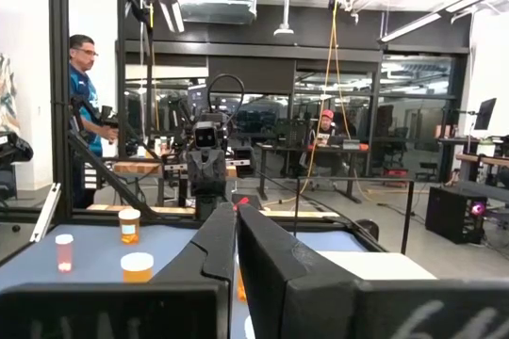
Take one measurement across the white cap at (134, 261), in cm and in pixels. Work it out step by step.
Physical span ≈ 4.6 cm
Edges: (121, 261), (153, 261)
Span in pixels = 153 − 121 = 32 px
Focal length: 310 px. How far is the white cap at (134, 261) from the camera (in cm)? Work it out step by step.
Distance = focal length × physical span ÷ span in pixels = 310 × 4.6 ÷ 32 = 44.6 cm
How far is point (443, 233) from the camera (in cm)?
297.8
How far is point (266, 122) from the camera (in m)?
4.420
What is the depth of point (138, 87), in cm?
368.7
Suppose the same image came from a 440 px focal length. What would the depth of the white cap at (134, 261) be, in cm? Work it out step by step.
Distance = focal length × physical span ÷ span in pixels = 440 × 4.6 ÷ 32 = 63.2 cm
